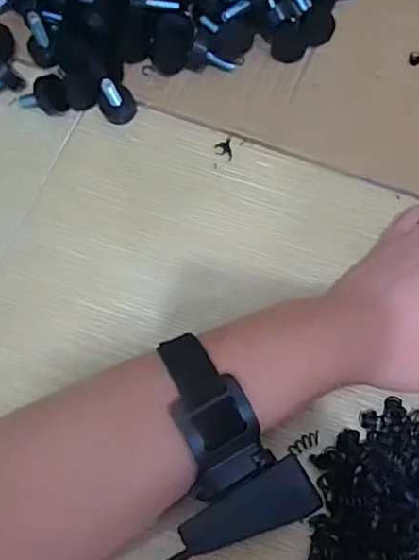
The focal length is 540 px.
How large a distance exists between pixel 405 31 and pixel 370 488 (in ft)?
1.06

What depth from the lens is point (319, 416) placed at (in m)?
0.31

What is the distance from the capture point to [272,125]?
1.295 ft

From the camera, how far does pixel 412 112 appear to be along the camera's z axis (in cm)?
38.9

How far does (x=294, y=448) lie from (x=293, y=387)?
0.06m

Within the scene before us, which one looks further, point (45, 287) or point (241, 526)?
point (45, 287)

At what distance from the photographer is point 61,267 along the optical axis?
1.169 feet

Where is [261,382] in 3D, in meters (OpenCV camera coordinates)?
(0.026, 0.051, 0.264)

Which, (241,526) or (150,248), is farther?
(150,248)

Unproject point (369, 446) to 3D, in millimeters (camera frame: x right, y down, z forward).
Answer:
(92, 95, 299)

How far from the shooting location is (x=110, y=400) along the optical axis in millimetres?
264

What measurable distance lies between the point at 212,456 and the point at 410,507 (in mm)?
110

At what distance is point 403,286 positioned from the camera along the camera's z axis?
278 mm

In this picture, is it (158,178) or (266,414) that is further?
(158,178)

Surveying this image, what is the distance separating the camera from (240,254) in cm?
35.3

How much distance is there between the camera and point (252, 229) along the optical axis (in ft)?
1.19

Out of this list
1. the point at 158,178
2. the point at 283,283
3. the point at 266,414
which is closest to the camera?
the point at 266,414

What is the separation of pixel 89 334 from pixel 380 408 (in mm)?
183

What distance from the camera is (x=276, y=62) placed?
0.41 m

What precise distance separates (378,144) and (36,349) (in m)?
0.27

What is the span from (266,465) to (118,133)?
25.2 centimetres

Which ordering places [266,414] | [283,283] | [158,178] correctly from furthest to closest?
[158,178] > [283,283] > [266,414]

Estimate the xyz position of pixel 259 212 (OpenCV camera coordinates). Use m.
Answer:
(0.034, -0.045, 0.368)
